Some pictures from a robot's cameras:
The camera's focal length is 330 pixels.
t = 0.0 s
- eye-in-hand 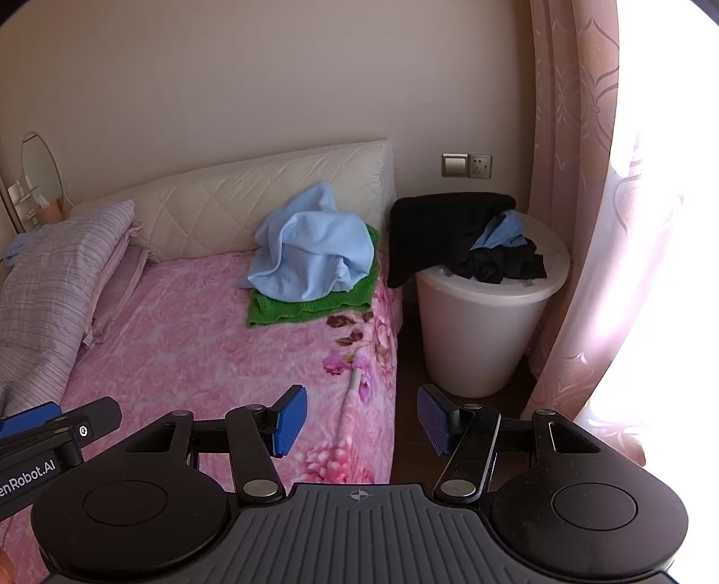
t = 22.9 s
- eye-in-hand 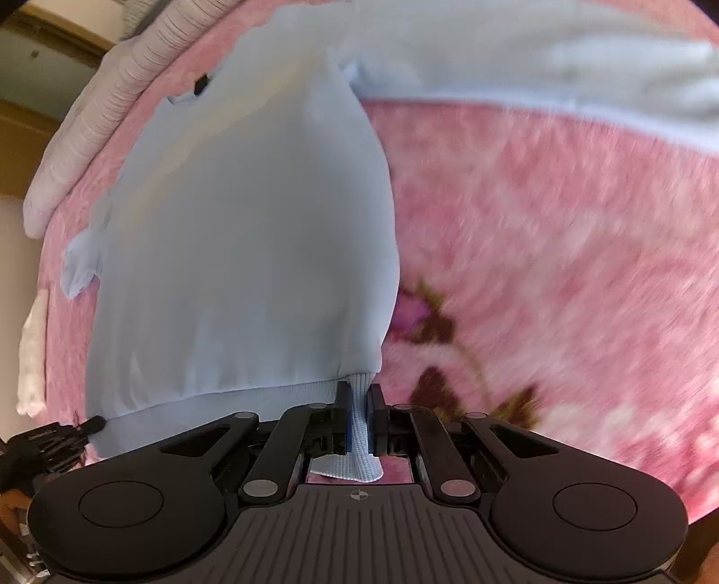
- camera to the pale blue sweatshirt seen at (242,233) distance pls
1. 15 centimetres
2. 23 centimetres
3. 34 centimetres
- 2
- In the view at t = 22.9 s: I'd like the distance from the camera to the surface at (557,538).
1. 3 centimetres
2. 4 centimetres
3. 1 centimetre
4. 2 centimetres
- 2
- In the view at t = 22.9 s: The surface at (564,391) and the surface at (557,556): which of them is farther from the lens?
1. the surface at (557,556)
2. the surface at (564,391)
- 2
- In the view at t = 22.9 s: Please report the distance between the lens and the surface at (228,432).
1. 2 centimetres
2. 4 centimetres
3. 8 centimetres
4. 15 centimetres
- 3
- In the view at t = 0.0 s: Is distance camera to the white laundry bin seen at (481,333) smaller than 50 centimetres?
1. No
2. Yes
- 1
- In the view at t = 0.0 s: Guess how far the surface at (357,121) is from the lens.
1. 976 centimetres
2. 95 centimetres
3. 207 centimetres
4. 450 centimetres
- 2
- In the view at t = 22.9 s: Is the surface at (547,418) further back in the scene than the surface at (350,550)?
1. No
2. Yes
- 2
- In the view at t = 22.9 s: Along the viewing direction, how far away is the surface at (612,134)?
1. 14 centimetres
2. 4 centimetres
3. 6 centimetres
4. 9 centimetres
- 1
